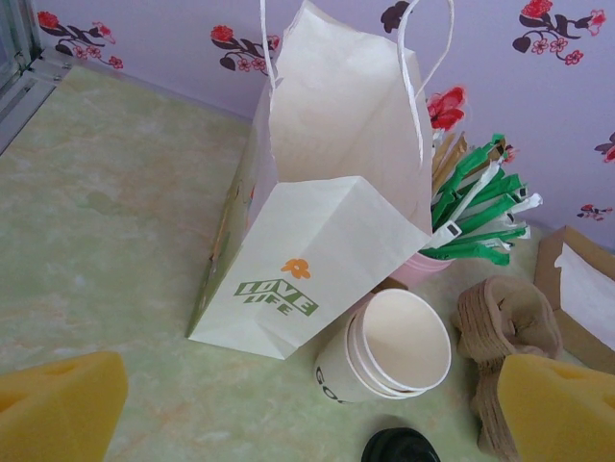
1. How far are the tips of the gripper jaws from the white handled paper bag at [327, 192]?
0.133 m.
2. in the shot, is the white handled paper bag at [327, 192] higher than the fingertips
Yes.
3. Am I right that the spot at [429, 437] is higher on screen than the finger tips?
No.
